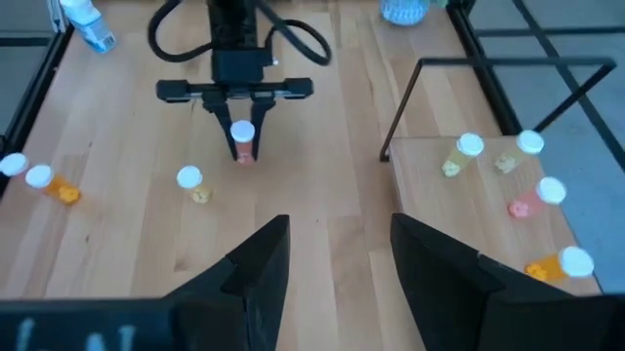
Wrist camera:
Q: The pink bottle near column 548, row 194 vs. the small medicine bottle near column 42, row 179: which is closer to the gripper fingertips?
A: The pink bottle
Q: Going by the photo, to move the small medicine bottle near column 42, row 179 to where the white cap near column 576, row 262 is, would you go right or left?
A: Right
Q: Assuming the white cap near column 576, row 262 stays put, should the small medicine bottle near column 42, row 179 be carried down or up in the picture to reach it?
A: Down
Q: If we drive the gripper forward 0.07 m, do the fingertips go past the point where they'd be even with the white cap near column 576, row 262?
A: No
